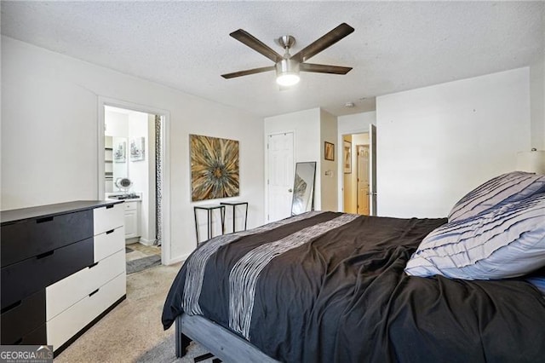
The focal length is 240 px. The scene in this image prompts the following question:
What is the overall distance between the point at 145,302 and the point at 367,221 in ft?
7.48

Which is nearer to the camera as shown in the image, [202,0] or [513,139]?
[202,0]

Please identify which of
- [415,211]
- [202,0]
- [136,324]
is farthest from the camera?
[415,211]

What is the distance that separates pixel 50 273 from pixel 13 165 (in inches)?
45.2

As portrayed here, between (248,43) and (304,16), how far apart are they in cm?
51

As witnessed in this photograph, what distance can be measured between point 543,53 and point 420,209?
6.81 feet

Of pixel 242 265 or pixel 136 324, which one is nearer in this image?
pixel 242 265

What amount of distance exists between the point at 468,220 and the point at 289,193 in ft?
12.1

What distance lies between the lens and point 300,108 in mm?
4551

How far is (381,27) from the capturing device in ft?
6.64

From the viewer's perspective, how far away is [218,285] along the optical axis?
1365 mm

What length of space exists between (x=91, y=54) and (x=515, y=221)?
3.41 metres

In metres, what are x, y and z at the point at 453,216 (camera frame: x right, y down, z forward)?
(1.23, 0.24, 1.65)

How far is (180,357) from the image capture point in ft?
5.32

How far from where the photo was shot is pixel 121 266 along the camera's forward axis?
7.82ft

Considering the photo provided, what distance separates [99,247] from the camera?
2107 millimetres

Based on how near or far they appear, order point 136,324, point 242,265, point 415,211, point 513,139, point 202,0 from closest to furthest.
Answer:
point 242,265
point 202,0
point 136,324
point 513,139
point 415,211

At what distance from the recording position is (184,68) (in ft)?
9.04

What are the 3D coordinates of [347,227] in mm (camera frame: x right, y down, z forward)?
(643, 389, 2070)

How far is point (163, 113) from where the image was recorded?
10.9 ft

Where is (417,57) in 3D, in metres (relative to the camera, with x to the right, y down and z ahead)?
(1.52, -1.30, 2.54)

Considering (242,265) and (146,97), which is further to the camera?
(146,97)

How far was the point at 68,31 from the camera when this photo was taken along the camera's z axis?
6.73ft
